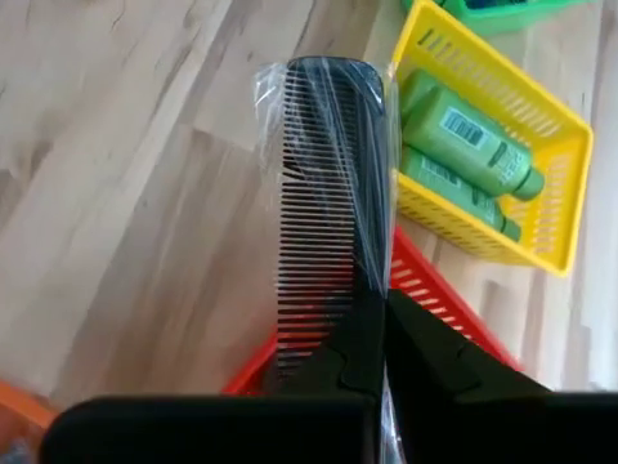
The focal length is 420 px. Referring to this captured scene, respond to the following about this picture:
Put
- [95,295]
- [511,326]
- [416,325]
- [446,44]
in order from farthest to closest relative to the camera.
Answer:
[511,326]
[446,44]
[95,295]
[416,325]

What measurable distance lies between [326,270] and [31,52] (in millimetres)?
220

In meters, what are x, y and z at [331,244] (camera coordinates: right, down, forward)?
(0.006, 0.003, 0.106)

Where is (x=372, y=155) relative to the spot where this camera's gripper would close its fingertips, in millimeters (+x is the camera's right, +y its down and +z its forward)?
(-4, -39, 0)

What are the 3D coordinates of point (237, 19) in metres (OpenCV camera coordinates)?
(-0.044, -0.132, 0.266)

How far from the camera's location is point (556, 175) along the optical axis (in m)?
0.282

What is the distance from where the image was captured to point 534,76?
0.355 meters

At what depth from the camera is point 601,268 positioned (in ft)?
1.120

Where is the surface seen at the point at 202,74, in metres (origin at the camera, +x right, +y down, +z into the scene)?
(-0.062, -0.093, 0.253)

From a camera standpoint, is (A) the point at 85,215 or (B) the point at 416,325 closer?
(B) the point at 416,325

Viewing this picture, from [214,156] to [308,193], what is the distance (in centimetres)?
15.9

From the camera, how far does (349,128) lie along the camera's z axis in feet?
0.357

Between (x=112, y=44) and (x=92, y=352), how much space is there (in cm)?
16.5

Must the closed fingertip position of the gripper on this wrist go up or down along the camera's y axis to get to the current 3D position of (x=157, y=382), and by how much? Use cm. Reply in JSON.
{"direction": "down", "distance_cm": 5.9}

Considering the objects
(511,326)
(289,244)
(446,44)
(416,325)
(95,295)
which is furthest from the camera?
(511,326)

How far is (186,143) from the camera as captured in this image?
0.249 m

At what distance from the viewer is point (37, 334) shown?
211mm

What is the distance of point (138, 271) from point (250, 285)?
0.060 m

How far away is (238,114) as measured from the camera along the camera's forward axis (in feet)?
0.853

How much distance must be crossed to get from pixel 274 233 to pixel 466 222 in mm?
112

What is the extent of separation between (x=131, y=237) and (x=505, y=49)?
1.082 feet

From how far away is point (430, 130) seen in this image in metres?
0.245

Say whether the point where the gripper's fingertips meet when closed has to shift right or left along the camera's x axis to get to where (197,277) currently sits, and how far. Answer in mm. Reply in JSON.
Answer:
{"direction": "left", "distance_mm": 82}

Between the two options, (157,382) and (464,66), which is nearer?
(157,382)

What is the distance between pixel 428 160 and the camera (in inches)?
10.04

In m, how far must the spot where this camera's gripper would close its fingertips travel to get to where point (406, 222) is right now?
0.175

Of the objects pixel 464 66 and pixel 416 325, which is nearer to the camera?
pixel 416 325
